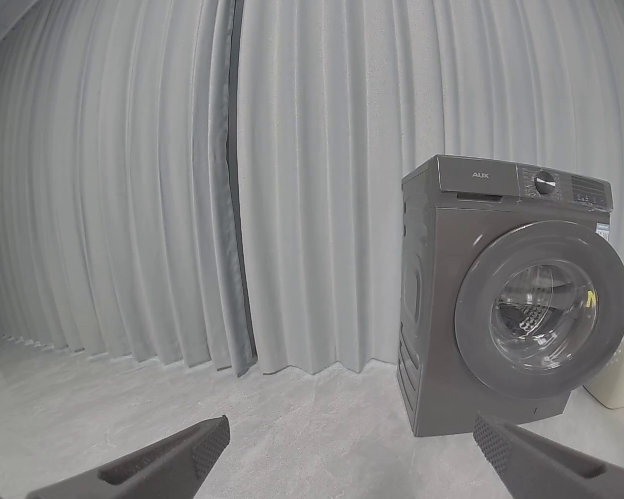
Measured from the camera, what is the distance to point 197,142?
3.343 ft

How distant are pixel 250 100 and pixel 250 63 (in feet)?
0.537

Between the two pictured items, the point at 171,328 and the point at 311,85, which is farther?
the point at 171,328

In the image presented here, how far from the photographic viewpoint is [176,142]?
1062 millimetres

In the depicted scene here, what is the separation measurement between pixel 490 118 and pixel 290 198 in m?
0.897

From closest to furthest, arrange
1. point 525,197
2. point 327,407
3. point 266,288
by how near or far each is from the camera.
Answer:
point 525,197 → point 327,407 → point 266,288

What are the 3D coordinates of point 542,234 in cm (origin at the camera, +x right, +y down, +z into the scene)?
(59.2, -5.9, 52.9)

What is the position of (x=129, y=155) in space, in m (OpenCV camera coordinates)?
(-0.837, -0.450, 1.073)

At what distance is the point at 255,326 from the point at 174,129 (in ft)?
3.022

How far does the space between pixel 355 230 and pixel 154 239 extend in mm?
911

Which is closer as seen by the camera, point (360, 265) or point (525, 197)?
point (525, 197)

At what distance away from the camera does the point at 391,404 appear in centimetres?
84.9

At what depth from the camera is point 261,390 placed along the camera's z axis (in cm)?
101.1

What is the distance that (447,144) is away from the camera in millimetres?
951

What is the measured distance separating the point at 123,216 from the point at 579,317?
185.6cm

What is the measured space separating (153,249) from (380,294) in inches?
41.79

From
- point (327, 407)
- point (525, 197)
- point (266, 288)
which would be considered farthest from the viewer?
point (266, 288)

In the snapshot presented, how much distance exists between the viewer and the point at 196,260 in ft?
3.705

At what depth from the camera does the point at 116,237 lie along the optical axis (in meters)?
1.147

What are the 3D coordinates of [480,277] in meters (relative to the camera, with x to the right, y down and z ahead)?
(0.397, 0.058, 0.542)

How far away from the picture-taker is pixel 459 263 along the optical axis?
0.572m

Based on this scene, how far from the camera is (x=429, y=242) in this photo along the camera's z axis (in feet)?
1.973
